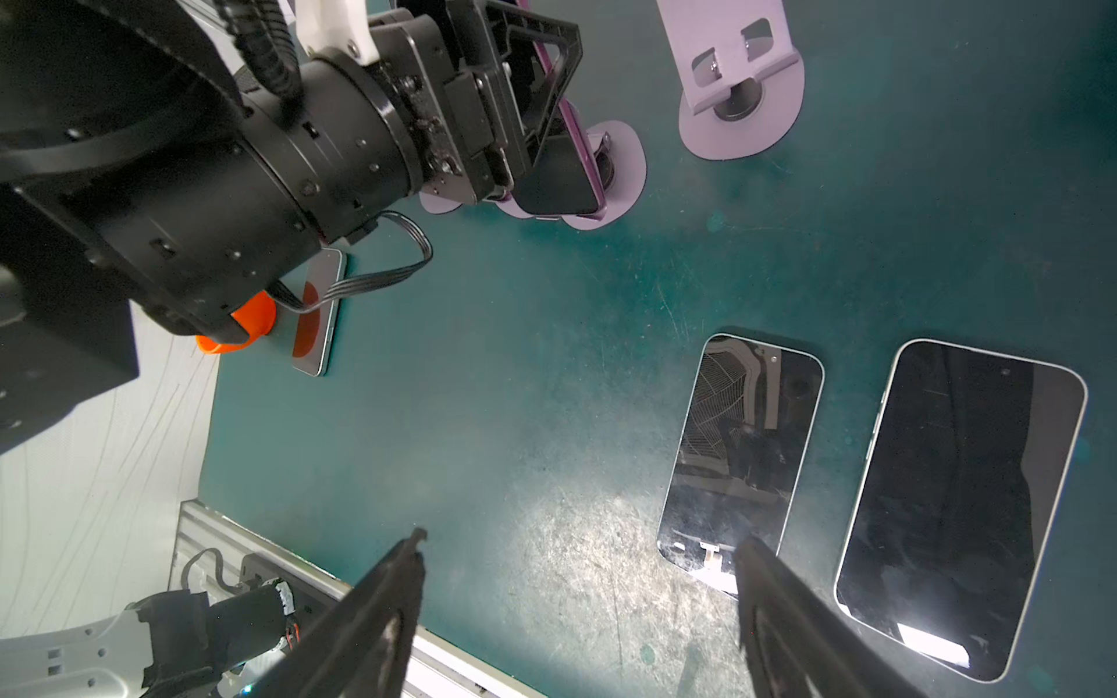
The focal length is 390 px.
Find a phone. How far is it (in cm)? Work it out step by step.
Pixel: (979, 417)
Edge pixels: (912, 648), (998, 353)
Apparent size = sqrt((998 - 912)^2 + (648 - 353)^2) = 307 px
Physical size ≈ 14.8 cm
Depth = focal length * physical size / apparent size = 390 * 14.8 / 307 = 18.8 cm
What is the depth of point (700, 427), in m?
0.262
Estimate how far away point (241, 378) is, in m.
0.581
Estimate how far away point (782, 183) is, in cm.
26.2
